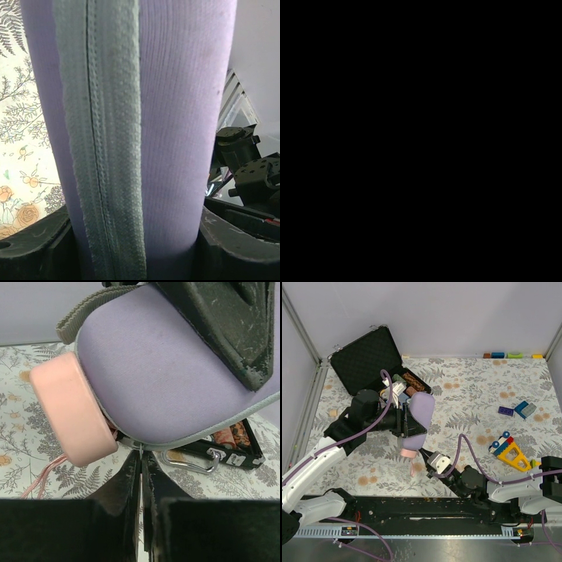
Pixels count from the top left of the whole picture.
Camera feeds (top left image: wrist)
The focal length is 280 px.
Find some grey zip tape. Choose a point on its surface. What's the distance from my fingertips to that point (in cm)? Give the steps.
Where the fingertips would meet: at (135, 194), depth ~ 14.9 cm
Grey zip tape: at (100, 149), depth ~ 6.7 cm
Ahead = object depth - fingertip depth = 6.7 - 14.9 = -8.2 cm
Right of the fingertips ~ -0.7 cm
Down from the fingertips ~ -2.1 cm
Straight-line distance = sqrt(ahead**2 + right**2 + down**2) = sqrt((-8.2)**2 + (-0.7)**2 + (-2.1)**2) = 8.5 cm
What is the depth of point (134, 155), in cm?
6.8
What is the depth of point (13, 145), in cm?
35.5
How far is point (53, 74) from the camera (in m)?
0.063
